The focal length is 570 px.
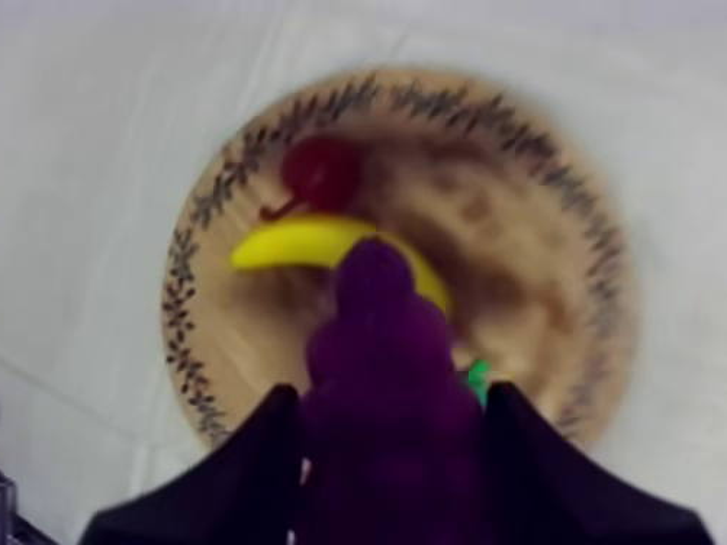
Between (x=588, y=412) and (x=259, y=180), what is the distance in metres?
0.255

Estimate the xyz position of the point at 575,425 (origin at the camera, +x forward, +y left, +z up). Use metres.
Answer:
(0.320, -0.129, -0.095)

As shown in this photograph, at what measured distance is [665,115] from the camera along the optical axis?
1.026 ft

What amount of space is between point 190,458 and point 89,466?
10.2cm

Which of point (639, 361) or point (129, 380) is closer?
point (639, 361)

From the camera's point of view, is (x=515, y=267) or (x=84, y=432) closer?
(x=515, y=267)

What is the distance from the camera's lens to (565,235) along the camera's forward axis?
0.321 meters

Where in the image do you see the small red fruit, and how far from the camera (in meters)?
(322, 171), 0.318 meters

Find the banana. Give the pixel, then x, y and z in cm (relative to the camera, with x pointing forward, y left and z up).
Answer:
(293, 242), at (32.8, 4.1, 1.7)

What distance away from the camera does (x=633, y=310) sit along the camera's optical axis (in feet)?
1.035

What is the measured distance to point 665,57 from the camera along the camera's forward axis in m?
0.311

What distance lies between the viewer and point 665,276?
31.6 cm

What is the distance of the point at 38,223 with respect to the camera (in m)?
0.406

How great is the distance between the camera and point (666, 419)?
316 mm

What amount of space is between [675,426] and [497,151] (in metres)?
0.212

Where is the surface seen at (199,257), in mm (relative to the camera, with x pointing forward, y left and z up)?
(368, 110, 10)

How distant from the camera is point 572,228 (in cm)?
31.9

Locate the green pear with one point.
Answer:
(475, 380)

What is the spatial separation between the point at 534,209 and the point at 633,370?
0.393 feet

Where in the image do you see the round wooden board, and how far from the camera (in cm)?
(557, 276), 32.5 cm
